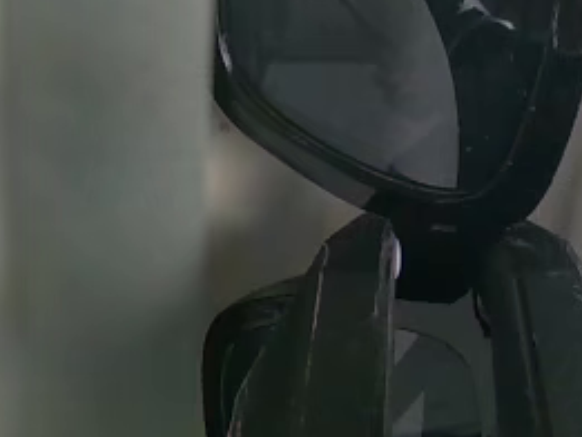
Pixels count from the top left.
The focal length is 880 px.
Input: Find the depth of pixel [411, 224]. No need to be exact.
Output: 5 inches.
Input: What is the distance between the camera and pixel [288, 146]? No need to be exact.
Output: 5 inches.
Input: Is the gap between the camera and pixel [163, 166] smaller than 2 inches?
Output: No.
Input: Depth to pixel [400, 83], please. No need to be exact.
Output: 5 inches.
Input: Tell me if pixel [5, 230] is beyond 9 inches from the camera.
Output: No.
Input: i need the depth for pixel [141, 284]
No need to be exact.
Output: 5 inches.
